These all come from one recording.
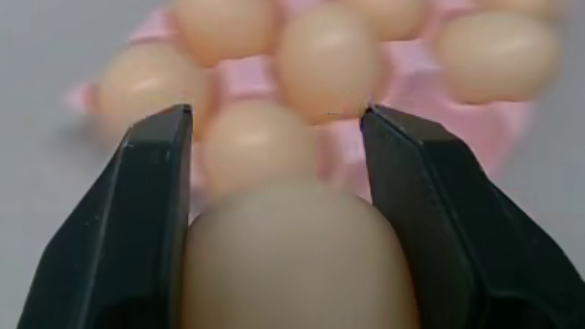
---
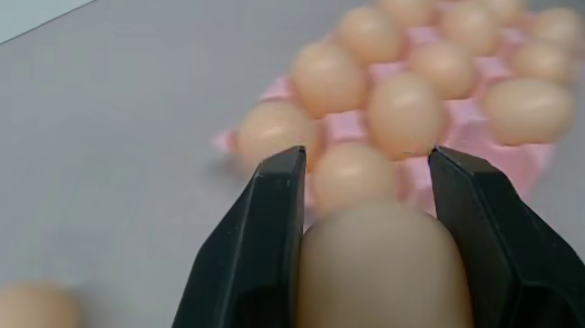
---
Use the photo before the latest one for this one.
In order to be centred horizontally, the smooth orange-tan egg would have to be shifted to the left.
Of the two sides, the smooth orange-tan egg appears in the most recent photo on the right.
